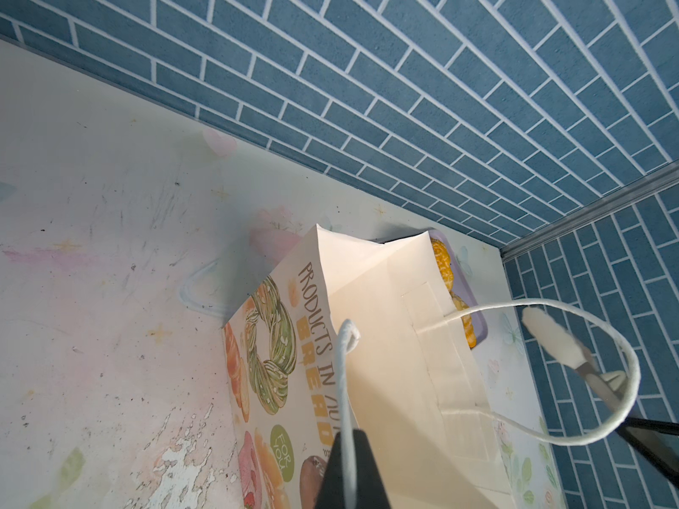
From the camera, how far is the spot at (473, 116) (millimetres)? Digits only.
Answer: 535
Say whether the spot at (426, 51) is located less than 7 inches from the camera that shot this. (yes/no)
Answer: No
